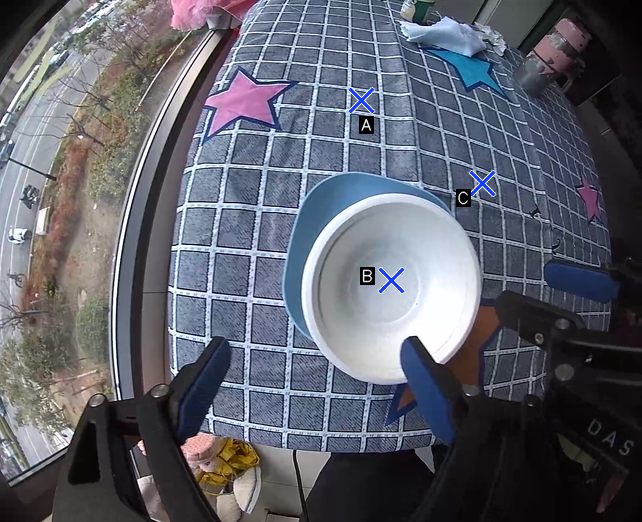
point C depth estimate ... 0.226 metres.
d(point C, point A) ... 0.171 metres.
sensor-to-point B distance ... 0.207 metres.
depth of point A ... 0.232 metres.
